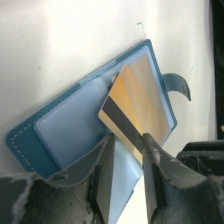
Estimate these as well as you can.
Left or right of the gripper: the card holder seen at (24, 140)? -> Left.
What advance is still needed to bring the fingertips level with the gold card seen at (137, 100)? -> Roughly 40 millimeters.
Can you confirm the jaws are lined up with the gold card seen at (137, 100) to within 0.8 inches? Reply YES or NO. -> YES.
